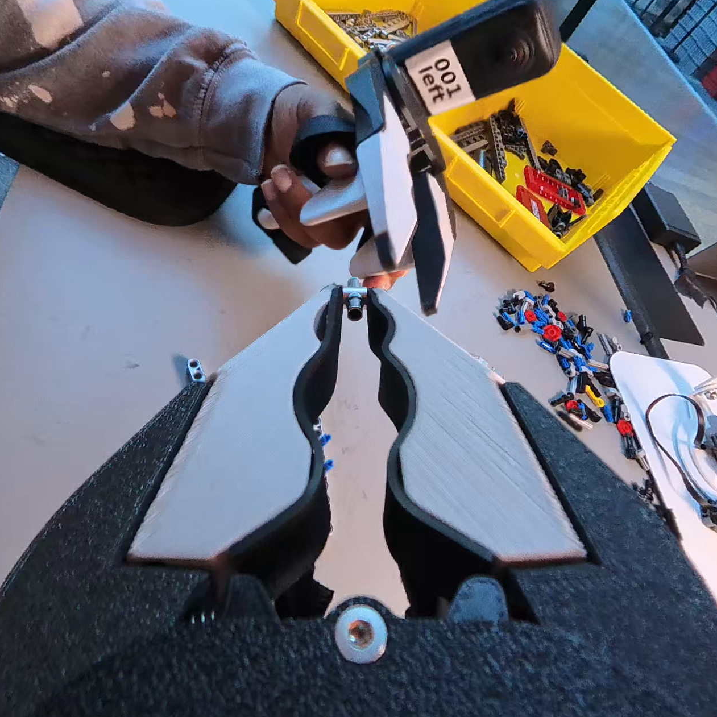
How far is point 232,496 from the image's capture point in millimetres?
73

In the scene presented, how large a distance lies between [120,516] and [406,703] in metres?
0.048

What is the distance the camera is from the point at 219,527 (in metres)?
0.068

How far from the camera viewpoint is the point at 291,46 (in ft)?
1.681

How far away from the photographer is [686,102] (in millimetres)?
3769

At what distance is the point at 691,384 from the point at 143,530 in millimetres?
566

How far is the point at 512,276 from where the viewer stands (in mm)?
461

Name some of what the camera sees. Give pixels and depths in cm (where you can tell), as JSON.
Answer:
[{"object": "small grey pin", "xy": [355, 291], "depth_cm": 14.2}, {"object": "bench", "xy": [81, 328], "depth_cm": 27.0}, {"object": "grey holed beam", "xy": [196, 368]}]

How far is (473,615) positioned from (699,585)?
0.031 meters

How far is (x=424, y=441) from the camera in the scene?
3.27 inches

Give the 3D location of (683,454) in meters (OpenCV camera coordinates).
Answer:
(0.292, 0.085, 0.415)

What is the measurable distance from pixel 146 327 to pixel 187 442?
0.230 m

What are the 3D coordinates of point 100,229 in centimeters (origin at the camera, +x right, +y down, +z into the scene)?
(-17.4, -8.7, 30.6)

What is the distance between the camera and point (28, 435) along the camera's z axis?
234mm

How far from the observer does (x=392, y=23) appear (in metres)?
0.619
